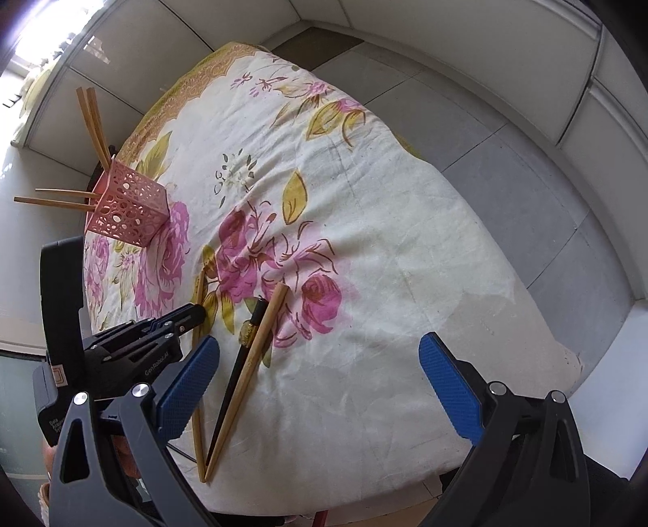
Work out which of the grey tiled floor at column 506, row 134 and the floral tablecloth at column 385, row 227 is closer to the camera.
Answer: floral tablecloth
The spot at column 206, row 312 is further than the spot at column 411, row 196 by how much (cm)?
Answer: 5.5
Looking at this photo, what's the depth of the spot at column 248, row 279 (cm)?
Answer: 20.3
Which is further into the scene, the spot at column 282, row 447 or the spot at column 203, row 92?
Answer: spot at column 203, row 92
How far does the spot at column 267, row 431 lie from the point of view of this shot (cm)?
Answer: 16.8
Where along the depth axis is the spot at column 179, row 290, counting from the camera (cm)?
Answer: 23.8
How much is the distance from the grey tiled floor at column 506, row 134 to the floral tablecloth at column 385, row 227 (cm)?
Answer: 55.9
